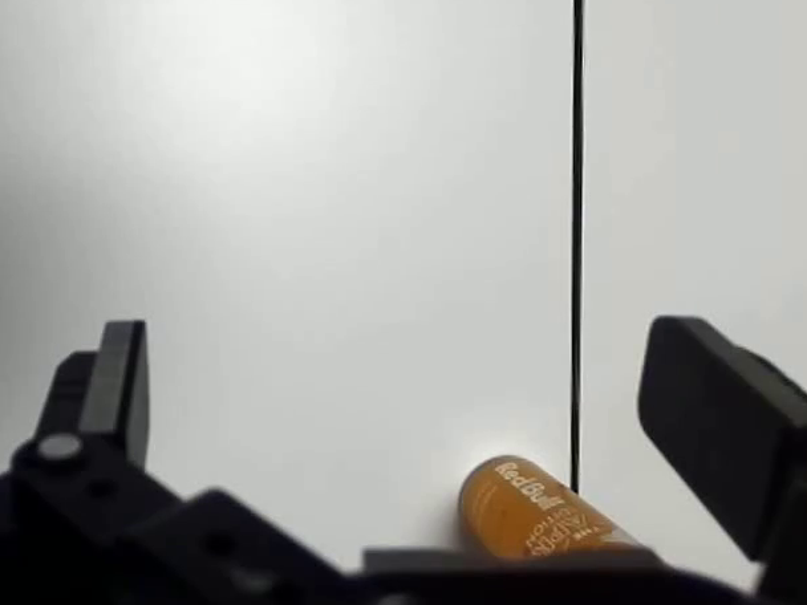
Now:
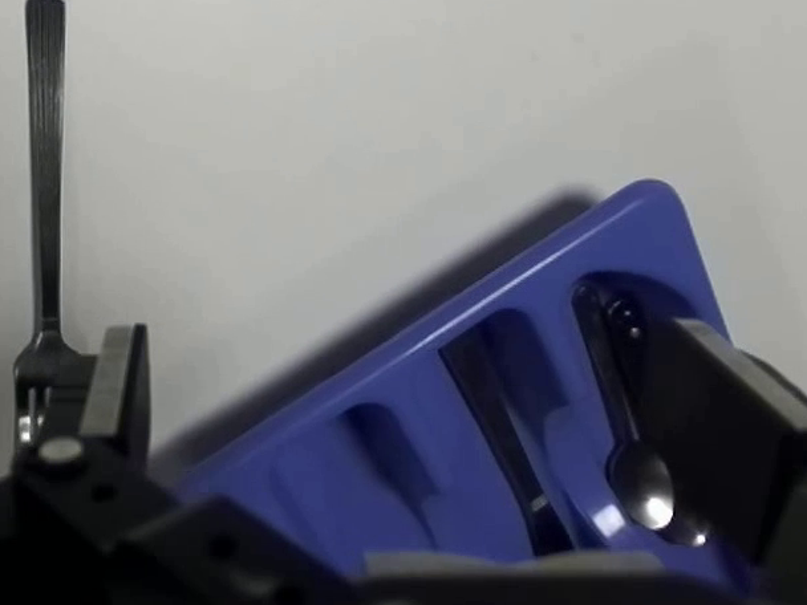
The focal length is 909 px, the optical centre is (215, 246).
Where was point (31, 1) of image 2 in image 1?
out of view
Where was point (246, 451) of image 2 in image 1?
out of view
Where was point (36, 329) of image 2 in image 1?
out of view
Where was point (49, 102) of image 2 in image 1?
out of view
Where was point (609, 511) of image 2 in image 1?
out of view
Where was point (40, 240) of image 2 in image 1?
out of view
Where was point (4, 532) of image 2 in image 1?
on the gripper
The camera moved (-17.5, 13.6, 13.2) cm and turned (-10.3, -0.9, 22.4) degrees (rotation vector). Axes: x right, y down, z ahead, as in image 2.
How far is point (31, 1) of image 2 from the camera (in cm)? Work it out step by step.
Same point in image 1: out of view, so can't triangulate
Depth by eye ~ 32.6 cm
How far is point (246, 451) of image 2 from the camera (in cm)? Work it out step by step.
Same point in image 1: out of view, so can't triangulate
Depth by eye ~ 34.4 cm
